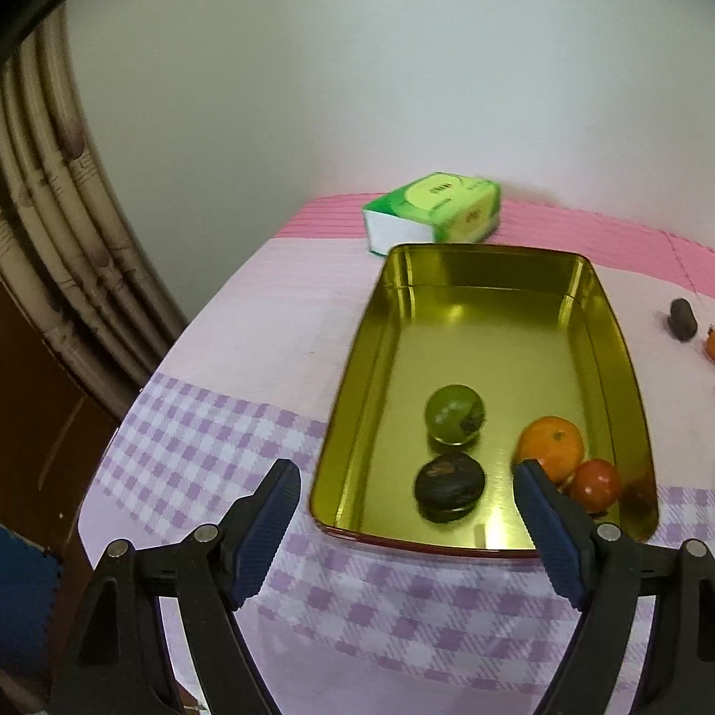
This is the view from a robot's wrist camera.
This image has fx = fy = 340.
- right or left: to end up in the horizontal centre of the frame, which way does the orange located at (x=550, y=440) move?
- Left.
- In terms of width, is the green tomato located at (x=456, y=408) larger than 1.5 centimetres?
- Yes.
